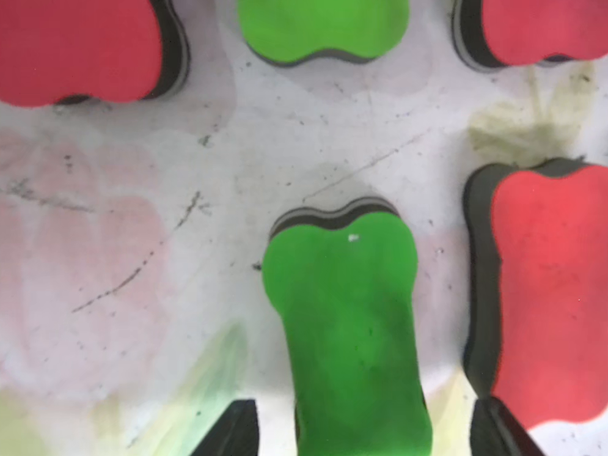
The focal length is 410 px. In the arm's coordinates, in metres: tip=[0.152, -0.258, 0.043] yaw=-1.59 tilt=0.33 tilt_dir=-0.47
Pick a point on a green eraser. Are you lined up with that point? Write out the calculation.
Green eraser: pixel (352, 340)
Spot straight below the gripper: (357, 382)
Error right in the image ~ -0.001 m
Error up in the image ~ 0.012 m
Image right, in the arm's axes = (cos(yaw), sin(yaw)) = (cos(-1.59), sin(-1.59)) = (-0.019, -1.000)
Image up, in the arm's axes = (-sin(yaw), cos(yaw)) = (1.000, -0.019)
Move = error right * image right + error up * image up = -0.001 * (-0.019, -1.000) + 0.012 * (1.000, -0.019) = (0.012, 0.001) m
Goal = tip + move = (0.152, -0.258) + (0.012, 0.001) = (0.164, -0.257) m
Distance to move = sqrt(0.012**2 + 0.001**2) = 0.012 m
Lined up (within 0.02 m)? 0.012 < 0.02, so yes
